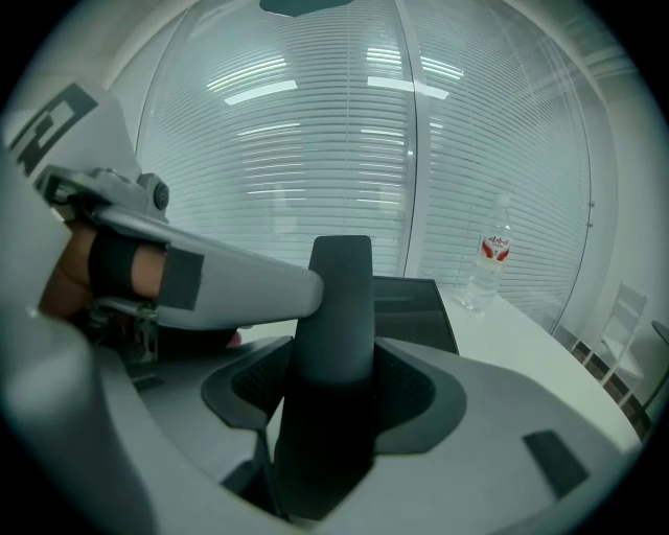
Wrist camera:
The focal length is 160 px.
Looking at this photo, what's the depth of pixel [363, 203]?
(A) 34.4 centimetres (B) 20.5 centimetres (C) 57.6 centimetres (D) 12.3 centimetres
(A) 34.4 centimetres
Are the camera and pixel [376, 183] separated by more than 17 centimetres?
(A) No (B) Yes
(B) Yes
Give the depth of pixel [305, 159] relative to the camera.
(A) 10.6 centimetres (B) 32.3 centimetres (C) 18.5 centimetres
(B) 32.3 centimetres
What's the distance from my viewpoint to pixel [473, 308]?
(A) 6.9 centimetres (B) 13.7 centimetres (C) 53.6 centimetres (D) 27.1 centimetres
(D) 27.1 centimetres
